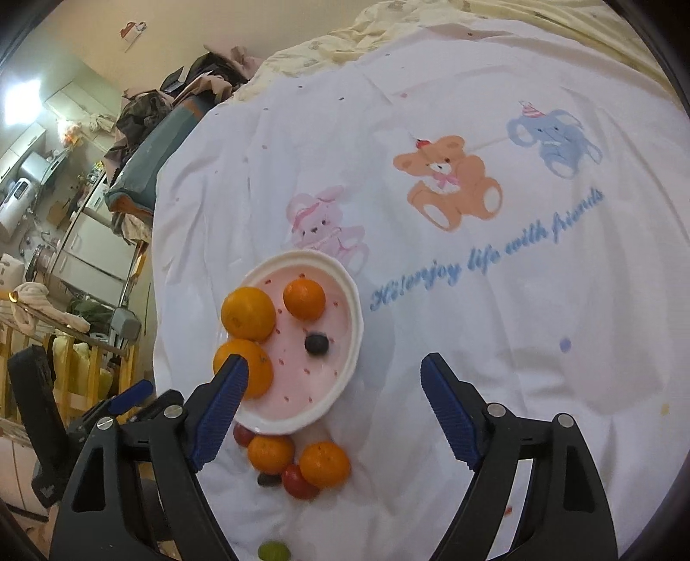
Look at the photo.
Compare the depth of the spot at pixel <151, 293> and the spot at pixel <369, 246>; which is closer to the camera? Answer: the spot at pixel <369, 246>
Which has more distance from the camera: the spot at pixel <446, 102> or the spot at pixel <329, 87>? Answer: the spot at pixel <329, 87>
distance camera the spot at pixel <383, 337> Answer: 8.9 inches
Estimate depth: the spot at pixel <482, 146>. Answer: 9.5 inches
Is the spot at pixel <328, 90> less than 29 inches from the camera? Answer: yes
